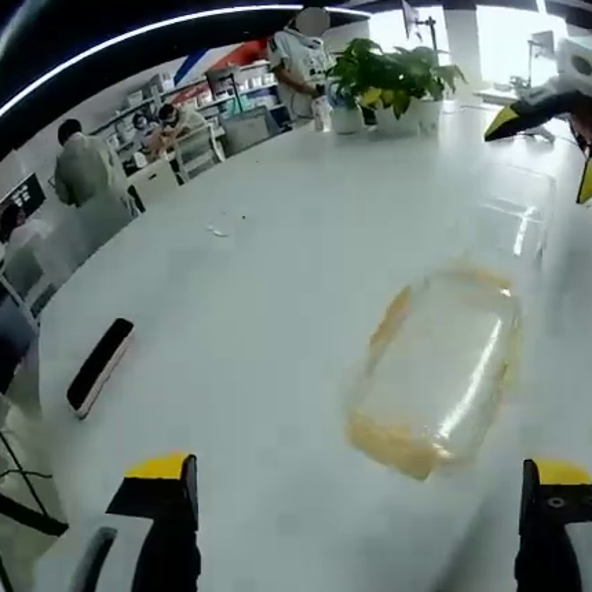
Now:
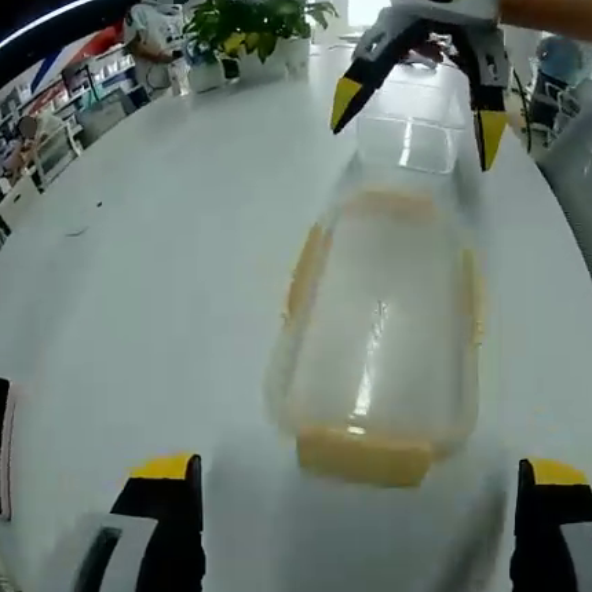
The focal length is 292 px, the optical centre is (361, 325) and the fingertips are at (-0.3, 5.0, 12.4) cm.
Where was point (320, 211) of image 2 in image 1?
[418, 271]
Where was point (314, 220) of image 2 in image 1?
[411, 279]
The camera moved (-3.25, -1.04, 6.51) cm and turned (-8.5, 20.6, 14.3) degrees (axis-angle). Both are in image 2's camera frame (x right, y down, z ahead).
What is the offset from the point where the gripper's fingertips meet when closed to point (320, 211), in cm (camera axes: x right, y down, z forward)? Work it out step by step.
Same point in image 1: (418, 271)
Lens distortion: too large to triangulate
Depth ≈ 22.3 cm
Right of the camera ≈ -3.4 cm
Down from the camera ≈ -9.3 cm
Offset = (right, down, depth) - fingertips = (-3.4, -9.3, 22.3) - (-0.3, 5.0, 12.4) = (-3.1, -14.3, 9.9) cm
Is that point where the fingertips would close? no
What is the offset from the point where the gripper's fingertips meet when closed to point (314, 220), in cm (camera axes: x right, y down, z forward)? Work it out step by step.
Same point in image 1: (411, 279)
Lens distortion: too large to triangulate
Depth ≈ 21.7 cm
Right of the camera ≈ -3.7 cm
Down from the camera ≈ -8.2 cm
Offset = (right, down, depth) - fingertips = (-3.7, -8.2, 21.7) - (-0.3, 5.0, 12.4) = (-3.4, -13.2, 9.3) cm
Is that point where the fingertips would close? no
